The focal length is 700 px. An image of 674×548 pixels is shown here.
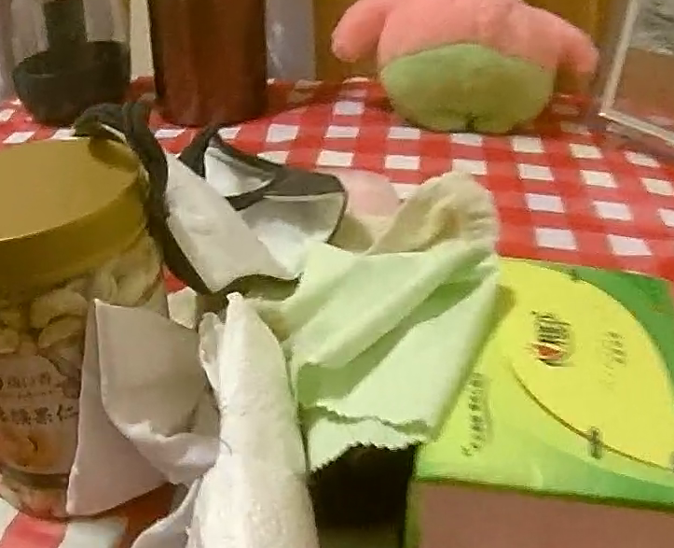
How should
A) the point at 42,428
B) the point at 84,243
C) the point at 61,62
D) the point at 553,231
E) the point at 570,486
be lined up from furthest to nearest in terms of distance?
the point at 61,62 > the point at 553,231 > the point at 42,428 > the point at 84,243 > the point at 570,486

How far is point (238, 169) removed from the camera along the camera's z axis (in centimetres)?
36.7

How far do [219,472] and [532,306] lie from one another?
5.04 inches

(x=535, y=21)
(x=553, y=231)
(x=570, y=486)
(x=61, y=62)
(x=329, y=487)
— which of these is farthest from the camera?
(x=61, y=62)

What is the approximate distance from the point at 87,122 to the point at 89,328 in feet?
0.295

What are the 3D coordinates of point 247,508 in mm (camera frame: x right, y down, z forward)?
(-25, 67, 191)

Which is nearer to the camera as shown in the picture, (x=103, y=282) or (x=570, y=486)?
(x=570, y=486)

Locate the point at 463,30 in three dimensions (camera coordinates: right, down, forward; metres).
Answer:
(0.109, -0.209, 0.563)

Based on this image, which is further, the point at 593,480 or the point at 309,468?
the point at 309,468

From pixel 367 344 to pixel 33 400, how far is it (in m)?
0.123

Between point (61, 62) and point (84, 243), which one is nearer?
point (84, 243)

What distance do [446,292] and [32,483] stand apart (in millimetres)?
184

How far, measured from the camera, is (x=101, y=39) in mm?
662

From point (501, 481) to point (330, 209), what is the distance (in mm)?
198

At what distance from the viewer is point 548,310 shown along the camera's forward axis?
24.9 centimetres

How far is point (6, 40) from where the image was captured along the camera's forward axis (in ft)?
5.423

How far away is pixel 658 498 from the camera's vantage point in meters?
0.175

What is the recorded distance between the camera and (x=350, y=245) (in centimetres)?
36.3

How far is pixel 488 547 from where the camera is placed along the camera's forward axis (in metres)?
0.196

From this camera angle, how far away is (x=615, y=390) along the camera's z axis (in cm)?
21.0

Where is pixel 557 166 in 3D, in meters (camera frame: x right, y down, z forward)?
(0.185, -0.095, 0.565)

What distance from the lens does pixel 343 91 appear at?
0.714 m
